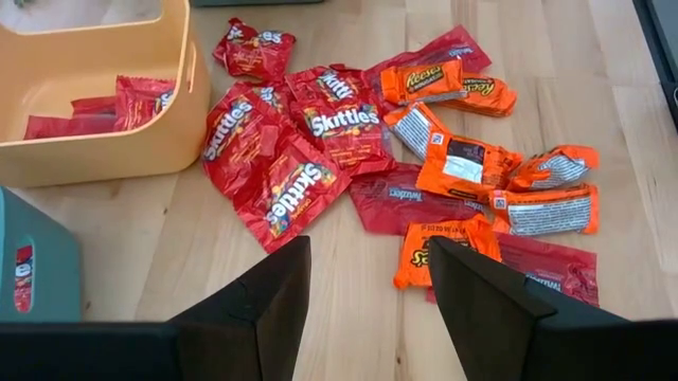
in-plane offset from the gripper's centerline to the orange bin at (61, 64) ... left 27 centimeters, up 6 centimeters
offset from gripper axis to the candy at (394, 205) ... right 3 centimeters, down 4 centimeters
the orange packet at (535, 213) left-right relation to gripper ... right
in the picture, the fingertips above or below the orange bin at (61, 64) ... below
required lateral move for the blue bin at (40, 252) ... left
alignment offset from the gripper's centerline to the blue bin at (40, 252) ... left 20 centimeters, down 5 centimeters
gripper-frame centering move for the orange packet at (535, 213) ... right 13 centimeters, down 4 centimeters
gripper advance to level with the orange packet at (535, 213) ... 13 centimeters
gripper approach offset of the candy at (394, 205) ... 15 centimeters
